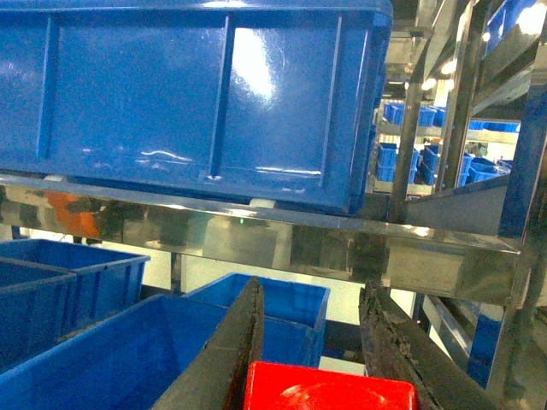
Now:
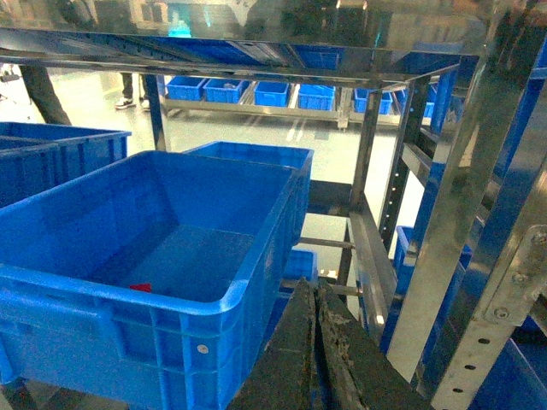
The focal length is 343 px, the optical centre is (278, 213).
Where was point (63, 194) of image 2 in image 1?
[60, 356]
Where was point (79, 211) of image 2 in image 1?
[73, 372]
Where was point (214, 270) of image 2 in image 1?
out of view
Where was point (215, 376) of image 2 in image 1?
out of view
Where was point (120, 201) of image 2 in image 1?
[121, 353]
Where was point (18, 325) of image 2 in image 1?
out of view
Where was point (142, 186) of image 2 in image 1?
[147, 333]
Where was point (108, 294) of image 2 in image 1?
out of view
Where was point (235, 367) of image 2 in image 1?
out of view
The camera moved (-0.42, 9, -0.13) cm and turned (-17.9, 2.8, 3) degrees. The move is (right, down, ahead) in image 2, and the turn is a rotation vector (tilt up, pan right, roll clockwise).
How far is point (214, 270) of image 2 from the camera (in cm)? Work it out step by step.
Same point in image 1: out of view, so can't triangulate
Depth by eye ≈ 62.2 cm
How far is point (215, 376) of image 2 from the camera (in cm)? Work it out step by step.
Same point in image 1: out of view, so can't triangulate
Depth by eye ≈ 31.5 cm
